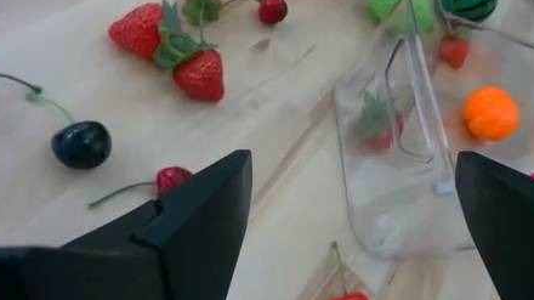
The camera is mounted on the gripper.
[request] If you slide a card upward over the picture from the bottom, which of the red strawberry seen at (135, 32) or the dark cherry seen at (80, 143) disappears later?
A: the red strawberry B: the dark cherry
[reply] A: the red strawberry
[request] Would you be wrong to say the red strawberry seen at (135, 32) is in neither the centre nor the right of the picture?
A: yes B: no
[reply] B: no
